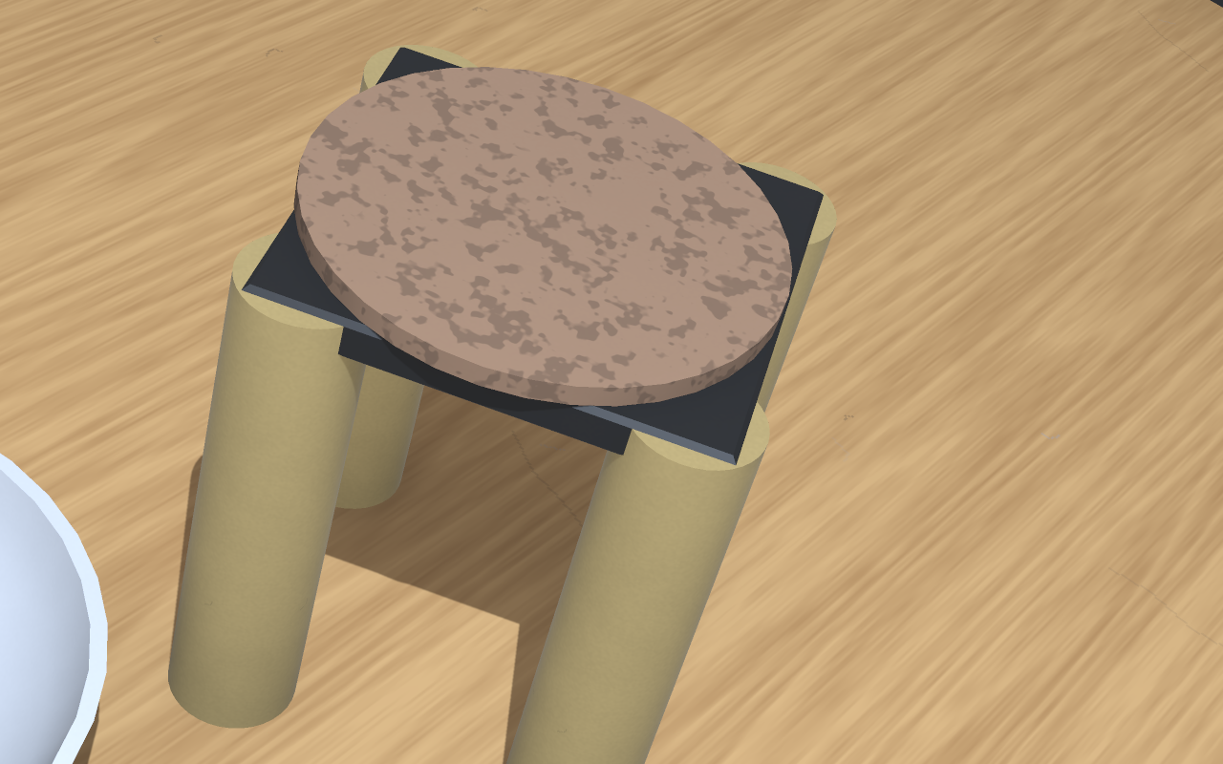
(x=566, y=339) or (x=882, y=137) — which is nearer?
(x=566, y=339)

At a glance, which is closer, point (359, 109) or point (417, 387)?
point (359, 109)

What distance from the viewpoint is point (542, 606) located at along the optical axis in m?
0.466

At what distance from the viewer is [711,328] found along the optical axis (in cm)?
37.5

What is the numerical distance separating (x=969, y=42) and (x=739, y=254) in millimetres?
309

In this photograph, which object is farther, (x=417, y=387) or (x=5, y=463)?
(x=417, y=387)

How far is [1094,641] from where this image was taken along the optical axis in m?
0.497

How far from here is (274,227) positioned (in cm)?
53.7

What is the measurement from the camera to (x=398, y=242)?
37.3 cm

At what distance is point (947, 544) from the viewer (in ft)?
1.671

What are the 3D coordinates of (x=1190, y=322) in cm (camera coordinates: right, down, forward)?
(15.3, -1.6, 59.7)

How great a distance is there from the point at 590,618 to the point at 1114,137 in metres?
0.331

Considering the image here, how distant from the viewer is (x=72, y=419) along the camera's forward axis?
1.556 feet

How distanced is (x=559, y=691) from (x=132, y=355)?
5.82 inches

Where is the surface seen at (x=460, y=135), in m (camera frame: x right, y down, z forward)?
(-0.027, -0.044, 0.399)

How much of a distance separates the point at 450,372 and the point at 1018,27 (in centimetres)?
38.2

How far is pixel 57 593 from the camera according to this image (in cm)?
40.6
